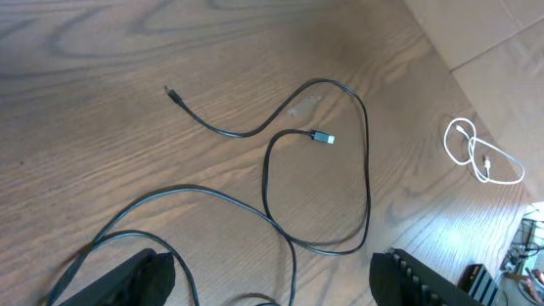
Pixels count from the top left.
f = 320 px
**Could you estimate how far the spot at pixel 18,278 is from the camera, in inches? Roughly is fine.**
11 inches

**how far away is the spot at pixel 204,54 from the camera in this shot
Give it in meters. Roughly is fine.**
0.47 meters

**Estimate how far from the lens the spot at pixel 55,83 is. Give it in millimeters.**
361 millimeters

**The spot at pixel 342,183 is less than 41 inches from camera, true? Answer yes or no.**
yes

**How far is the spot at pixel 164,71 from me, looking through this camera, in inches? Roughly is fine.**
17 inches

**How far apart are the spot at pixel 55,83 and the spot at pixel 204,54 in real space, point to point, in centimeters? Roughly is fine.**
20 centimeters

